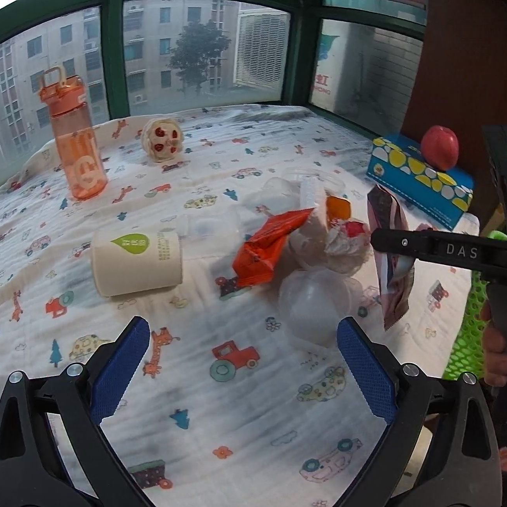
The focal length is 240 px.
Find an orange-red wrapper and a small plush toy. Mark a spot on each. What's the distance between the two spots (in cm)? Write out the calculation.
Orange-red wrapper: pixel (256, 261), depth ~ 22.0 cm
Small plush toy: pixel (162, 136), depth ~ 38.6 cm
Offset across the image ~ 27.1 cm
Depth offset = 38.6 - 22.0 = 16.6 cm
Total distance = sqrt(offset across the image**2 + depth offset**2) = sqrt(27.1**2 + 16.6**2) = 31.8 cm
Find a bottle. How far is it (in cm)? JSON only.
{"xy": [65, 97], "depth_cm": 21.6}
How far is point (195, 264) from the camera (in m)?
0.27
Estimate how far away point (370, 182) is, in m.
0.42
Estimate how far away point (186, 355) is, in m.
0.20
